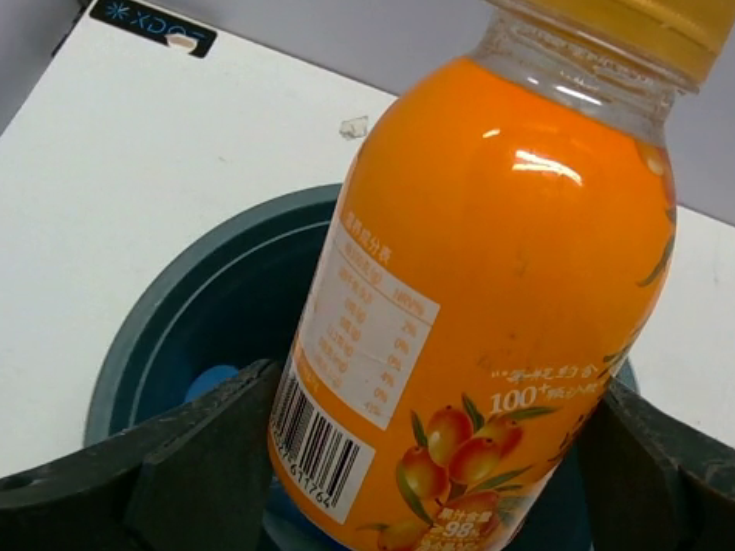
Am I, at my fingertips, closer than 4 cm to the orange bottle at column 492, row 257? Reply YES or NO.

NO

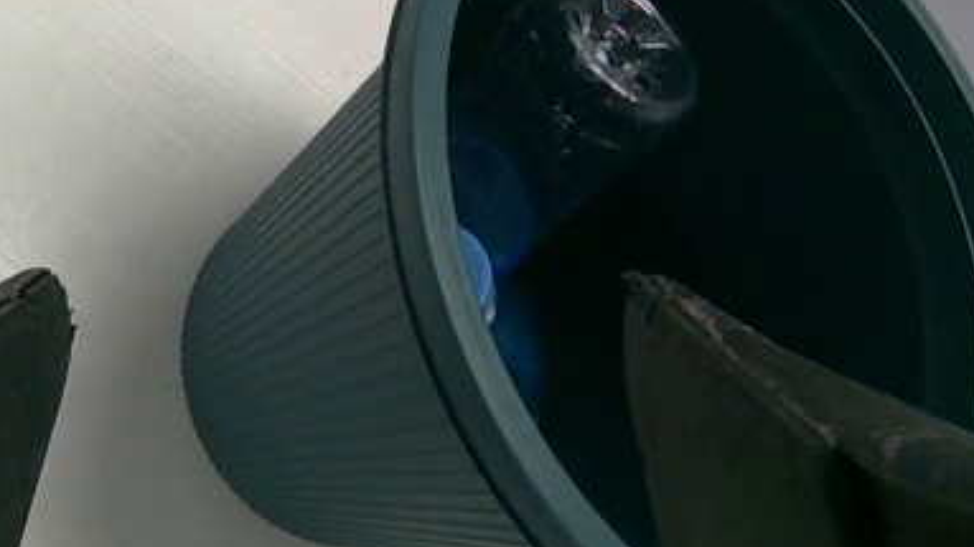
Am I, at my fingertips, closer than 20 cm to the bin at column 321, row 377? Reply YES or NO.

YES

